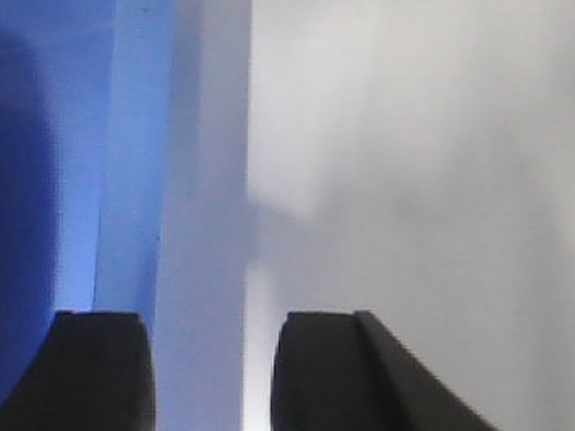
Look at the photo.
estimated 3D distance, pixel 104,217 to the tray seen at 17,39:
0.085 meters.
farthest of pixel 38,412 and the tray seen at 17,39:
The tray seen at 17,39.
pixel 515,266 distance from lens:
0.159 meters.
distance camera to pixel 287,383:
0.102 meters.
